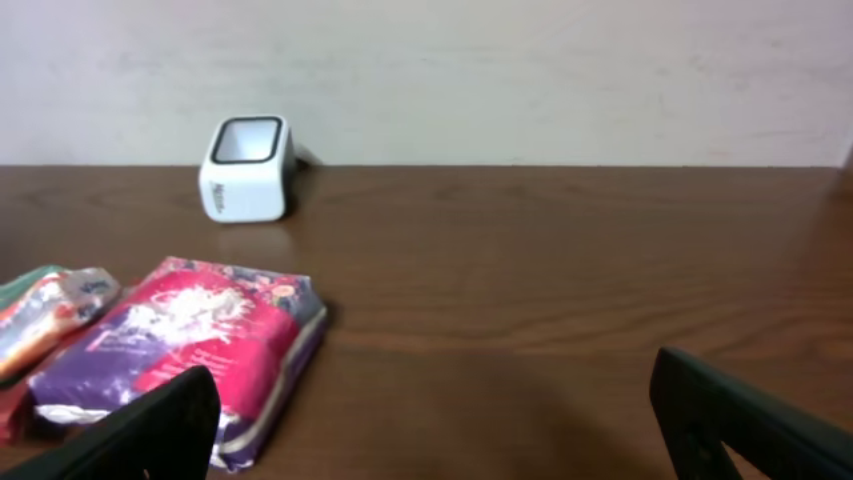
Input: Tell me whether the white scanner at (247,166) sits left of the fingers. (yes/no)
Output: Yes.
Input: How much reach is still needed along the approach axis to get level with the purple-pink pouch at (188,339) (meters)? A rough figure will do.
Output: 0.13 m.
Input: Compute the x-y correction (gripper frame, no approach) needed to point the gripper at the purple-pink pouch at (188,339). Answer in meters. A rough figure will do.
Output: Left: 0.13 m, down: 0.08 m.
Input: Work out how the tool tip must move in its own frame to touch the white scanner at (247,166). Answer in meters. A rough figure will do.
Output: Left: 0.19 m, down: 0.05 m, forward: 0.37 m.
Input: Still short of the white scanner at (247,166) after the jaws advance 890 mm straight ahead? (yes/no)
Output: No.
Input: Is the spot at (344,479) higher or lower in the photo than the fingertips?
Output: Lower.
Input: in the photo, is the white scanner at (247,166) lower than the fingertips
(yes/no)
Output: No.
